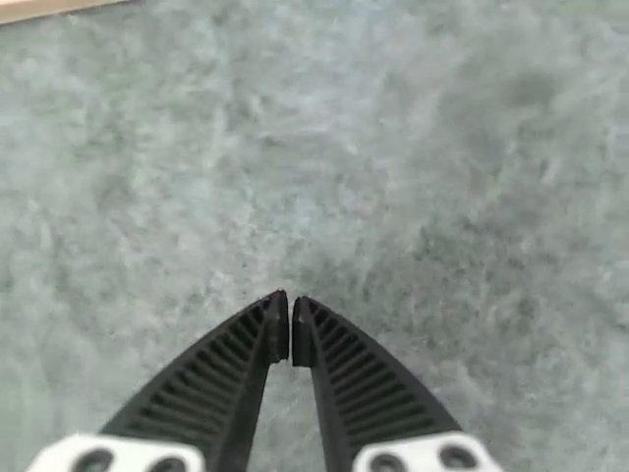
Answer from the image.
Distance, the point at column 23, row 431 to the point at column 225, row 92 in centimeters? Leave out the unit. 13.0
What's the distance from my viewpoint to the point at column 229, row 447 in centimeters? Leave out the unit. 8.1
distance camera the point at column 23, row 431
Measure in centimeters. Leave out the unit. 14.5
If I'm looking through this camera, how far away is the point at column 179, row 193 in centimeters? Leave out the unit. 15.2
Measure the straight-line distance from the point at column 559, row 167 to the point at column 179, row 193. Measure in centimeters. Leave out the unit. 13.7
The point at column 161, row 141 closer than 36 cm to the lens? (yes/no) yes
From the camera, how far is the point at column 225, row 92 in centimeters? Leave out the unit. 15.4
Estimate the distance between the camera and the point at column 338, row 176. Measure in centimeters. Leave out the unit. 15.7
